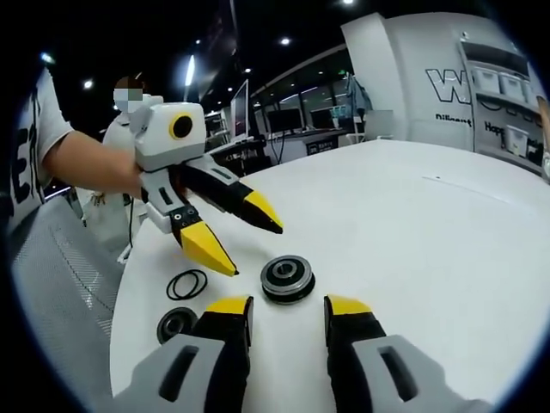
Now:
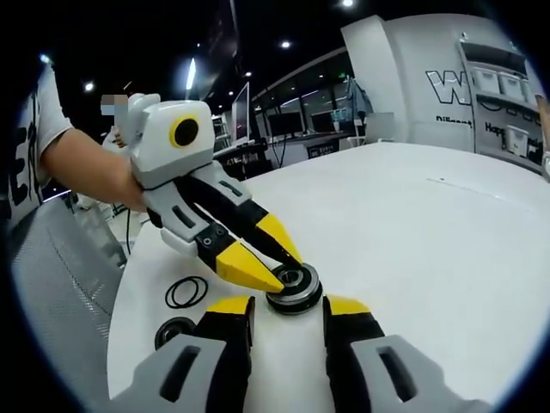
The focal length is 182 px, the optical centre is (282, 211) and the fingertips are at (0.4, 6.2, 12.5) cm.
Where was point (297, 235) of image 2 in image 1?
[293, 229]
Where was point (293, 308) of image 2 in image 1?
[286, 298]
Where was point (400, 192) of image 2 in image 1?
[396, 189]
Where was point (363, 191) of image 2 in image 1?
[358, 188]
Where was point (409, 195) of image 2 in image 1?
[404, 193]
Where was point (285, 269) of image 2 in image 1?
[280, 261]
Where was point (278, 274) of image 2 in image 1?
[273, 266]
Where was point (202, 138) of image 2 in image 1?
[196, 132]
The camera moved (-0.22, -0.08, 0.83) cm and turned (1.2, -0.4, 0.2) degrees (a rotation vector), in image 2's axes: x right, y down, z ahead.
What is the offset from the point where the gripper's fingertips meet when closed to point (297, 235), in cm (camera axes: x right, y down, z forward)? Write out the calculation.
Match in image 1: (293, 229)
Lens distortion: small
With the camera's turn undone = (293, 229) rotated by (-1.2, 0.4, -0.2) degrees = (294, 233)
Shift in x = 294 - 297 = -3 px, too small to triangulate
Depth: about 21.9 cm
Right of the camera = (x - centre x) * depth / focal length = (297 - 282) * 21.9 / 182 = 1.8 cm
Down from the camera = (y - centre y) * depth / focal length = (235 - 211) * 21.9 / 182 = 2.9 cm
From the fingertips = (right, down, depth) - fingertips = (1.8, 2.9, 21.9) - (0.4, 6.2, 12.5) = (1.4, -3.3, 9.4) cm
Between the fingers? no
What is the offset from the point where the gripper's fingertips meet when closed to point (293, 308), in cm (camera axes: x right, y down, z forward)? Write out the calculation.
Match in image 1: (286, 298)
Lens distortion: small
With the camera's turn undone = (286, 298) rotated by (-1.2, 0.4, -0.2) degrees = (288, 303)
Shift in x = 288 - 293 = -5 px, too small to triangulate
Depth: about 11.4 cm
Right of the camera: about 0.7 cm
Down from the camera: about 6.8 cm
From the fingertips = (right, down, depth) - fingertips = (0.7, 6.8, 11.4) - (0.4, 6.2, 12.5) = (0.3, 0.6, -1.1) cm
Between the fingers? yes
